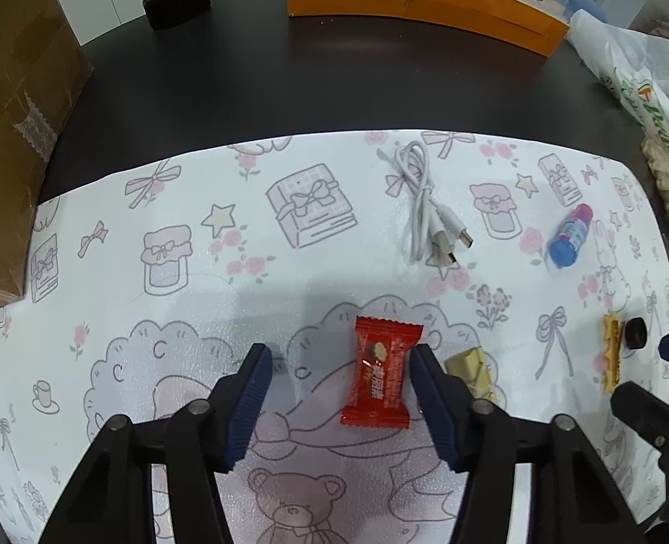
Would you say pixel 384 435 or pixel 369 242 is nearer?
pixel 384 435

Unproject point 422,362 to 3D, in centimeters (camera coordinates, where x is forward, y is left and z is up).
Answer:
(9.7, -3.1, -3.2)

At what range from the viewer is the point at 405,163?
150 mm

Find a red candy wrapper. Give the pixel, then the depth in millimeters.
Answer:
(379, 372), 108 millimeters

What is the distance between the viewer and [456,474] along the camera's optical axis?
4.32 inches

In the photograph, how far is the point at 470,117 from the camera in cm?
17.1

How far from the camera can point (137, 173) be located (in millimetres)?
147

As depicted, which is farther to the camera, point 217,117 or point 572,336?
point 217,117

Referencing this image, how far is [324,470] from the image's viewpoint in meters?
0.11

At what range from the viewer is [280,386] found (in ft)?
0.39

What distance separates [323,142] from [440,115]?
0.276 ft

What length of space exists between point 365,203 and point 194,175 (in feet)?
0.32

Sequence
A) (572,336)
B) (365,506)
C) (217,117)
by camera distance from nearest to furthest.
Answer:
(365,506) < (572,336) < (217,117)

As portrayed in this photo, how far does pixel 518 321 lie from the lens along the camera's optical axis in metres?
0.13

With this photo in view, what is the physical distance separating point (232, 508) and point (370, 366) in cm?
9.8

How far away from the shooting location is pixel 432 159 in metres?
0.16

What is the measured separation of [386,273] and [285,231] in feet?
0.17

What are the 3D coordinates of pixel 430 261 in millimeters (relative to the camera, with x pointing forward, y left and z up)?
(139, -47, 5)
